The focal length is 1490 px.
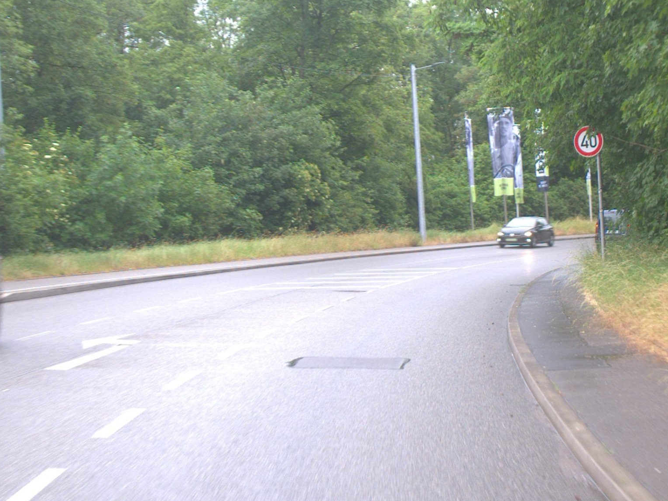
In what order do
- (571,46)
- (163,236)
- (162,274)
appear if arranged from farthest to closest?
(163,236)
(162,274)
(571,46)

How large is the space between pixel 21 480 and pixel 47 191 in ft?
114

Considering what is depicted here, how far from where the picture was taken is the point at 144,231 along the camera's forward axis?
54961 millimetres

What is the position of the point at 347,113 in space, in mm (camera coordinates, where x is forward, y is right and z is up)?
(75847, 671, 6882)

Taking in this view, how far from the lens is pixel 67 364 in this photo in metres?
15.6

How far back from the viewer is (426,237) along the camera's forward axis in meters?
72.1

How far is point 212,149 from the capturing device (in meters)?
61.9

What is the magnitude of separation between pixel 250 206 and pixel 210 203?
576 cm

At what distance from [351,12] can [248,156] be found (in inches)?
649

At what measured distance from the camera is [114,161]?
5558 cm

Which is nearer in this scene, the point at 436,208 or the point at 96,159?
the point at 96,159

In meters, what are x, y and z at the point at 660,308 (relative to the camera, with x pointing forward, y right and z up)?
(15.92, 3.46, -0.61)

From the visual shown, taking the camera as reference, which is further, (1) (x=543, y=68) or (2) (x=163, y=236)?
(2) (x=163, y=236)

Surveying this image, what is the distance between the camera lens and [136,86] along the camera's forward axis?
208 feet

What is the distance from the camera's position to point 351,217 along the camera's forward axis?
7080 centimetres

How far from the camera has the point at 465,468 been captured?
9606 millimetres

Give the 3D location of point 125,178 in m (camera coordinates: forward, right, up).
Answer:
(53.26, -7.45, 2.55)

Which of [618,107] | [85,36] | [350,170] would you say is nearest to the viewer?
[618,107]

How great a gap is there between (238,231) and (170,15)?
15999 millimetres

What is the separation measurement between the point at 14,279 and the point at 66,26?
41541 mm

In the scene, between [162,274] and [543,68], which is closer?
[543,68]

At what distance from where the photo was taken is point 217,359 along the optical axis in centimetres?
1631

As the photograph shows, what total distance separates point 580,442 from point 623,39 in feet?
45.6
